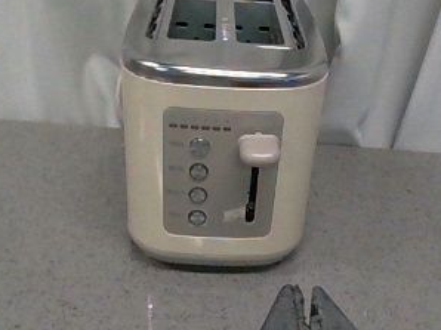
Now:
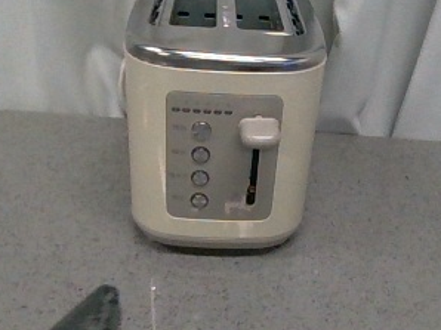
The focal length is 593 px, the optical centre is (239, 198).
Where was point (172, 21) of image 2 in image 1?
[170, 33]
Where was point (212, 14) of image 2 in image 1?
[211, 25]
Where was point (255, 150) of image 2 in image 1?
[254, 167]
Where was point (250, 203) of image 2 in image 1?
[249, 220]
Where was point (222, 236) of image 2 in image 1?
[221, 253]
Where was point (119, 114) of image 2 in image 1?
[116, 124]
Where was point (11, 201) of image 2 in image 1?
[5, 215]
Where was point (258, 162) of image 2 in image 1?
[257, 179]
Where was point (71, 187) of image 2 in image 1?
[67, 200]
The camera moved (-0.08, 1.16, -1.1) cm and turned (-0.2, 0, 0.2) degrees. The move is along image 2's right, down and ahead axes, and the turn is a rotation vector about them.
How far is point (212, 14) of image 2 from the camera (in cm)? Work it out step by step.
In image 1: (211, 25)
Lens distortion: small
Corrected for the turn = (211, 25) rotated by (0.2, 0, -0.2) degrees = (210, 23)
Disparity in y = 23 − 14 = 9 px, too small to triangulate
Estimated depth ≈ 50.3 cm
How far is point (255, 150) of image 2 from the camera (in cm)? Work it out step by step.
In image 1: (254, 167)
Lens distortion: small
Corrected for the turn = (254, 167) rotated by (0.2, 0, -0.2) degrees = (254, 165)
Disparity in y = 165 − 150 = 15 px
Pixels from centre = 165 − 198 = -33 px
Depth = (focal length × move down − pixels from centre × move ahead) ÷ disparity = (593 × 1.16 − (-33) × (-1.1)) ÷ 15 = (687.88 − 36.3) ÷ 15 = 651.58 ÷ 15 = 43.4 cm
